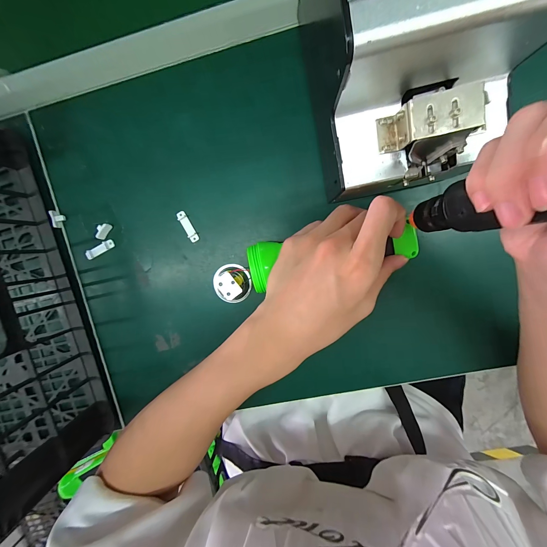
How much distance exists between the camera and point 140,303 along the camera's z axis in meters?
0.31

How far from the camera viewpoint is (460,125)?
0.527 feet

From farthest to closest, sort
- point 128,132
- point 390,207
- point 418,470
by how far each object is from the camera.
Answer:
1. point 128,132
2. point 418,470
3. point 390,207

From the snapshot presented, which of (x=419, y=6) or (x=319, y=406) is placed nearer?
(x=419, y=6)

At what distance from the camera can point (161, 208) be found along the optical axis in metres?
0.28

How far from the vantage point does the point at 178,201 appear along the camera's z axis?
28.6 centimetres

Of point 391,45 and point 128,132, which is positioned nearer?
point 391,45

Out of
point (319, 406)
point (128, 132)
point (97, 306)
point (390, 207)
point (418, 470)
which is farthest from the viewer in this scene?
point (319, 406)

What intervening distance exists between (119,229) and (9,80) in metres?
0.20

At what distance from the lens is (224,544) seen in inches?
7.15

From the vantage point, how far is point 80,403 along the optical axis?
323mm

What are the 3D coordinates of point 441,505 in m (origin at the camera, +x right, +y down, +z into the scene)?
(0.121, 0.167, 0.182)

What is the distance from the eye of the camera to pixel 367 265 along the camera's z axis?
0.590ft

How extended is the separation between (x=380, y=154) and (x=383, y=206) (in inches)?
1.76

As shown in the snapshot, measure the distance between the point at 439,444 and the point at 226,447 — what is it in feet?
0.98

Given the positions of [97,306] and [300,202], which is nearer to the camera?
[300,202]

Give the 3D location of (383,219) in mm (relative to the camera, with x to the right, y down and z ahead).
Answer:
(77, -37, 176)

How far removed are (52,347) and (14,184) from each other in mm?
196

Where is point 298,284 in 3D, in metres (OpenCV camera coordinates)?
(0.020, 0.009, 0.202)

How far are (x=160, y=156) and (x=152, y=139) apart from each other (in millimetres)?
20

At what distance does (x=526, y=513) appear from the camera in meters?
0.22

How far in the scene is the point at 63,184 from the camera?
295 mm

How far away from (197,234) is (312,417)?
28.2 centimetres
